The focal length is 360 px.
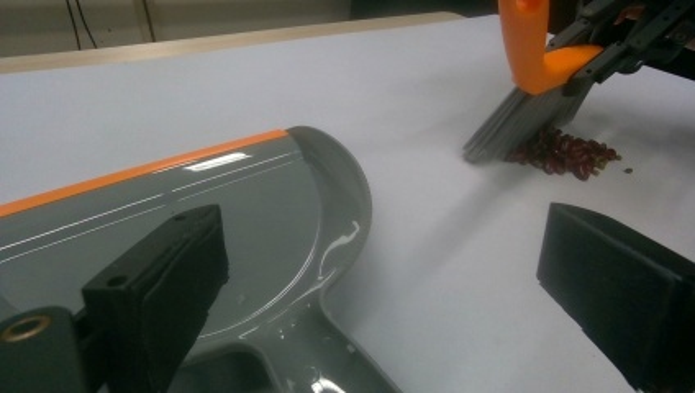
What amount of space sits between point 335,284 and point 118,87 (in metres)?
0.250

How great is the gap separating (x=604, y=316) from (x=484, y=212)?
153 mm

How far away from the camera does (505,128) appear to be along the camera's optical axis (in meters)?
0.256

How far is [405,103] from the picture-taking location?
32.3 centimetres

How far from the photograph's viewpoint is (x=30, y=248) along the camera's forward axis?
0.160 metres

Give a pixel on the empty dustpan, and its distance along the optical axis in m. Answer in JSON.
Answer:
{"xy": [269, 226], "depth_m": 0.191}

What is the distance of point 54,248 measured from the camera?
16.3 centimetres

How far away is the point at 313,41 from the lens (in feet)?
1.358

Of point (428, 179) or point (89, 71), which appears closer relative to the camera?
point (428, 179)

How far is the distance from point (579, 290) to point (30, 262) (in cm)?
20.7

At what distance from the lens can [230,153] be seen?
231 mm

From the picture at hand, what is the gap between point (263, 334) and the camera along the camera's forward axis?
145mm

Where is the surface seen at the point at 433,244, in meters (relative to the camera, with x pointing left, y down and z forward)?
(-0.047, 0.027, 0.197)

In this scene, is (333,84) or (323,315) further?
(333,84)

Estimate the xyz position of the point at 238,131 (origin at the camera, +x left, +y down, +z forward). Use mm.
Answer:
(80, -47, 258)

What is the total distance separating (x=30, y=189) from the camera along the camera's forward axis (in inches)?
7.59

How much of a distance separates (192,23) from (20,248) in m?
1.411

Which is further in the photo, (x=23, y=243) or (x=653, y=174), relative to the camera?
(x=653, y=174)

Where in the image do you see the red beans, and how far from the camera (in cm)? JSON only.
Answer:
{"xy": [566, 153], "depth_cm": 27.7}
